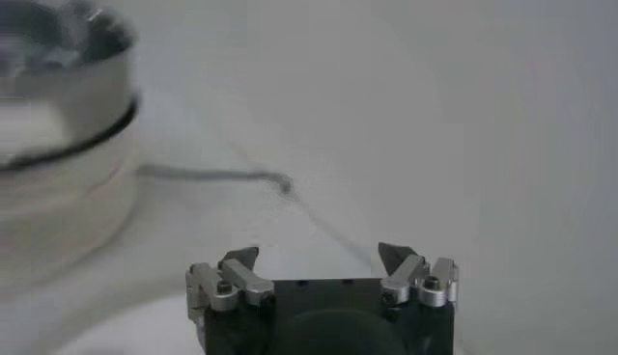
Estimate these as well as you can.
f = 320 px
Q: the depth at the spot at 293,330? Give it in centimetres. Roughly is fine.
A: 13 centimetres.
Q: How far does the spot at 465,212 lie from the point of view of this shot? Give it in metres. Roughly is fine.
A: 0.41 metres.
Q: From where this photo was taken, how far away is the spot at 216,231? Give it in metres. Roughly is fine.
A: 0.45 metres.
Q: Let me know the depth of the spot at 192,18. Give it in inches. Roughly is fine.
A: 24 inches.
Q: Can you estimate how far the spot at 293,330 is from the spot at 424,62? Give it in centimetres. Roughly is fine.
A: 35 centimetres.
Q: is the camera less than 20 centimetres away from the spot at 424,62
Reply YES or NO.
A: NO.
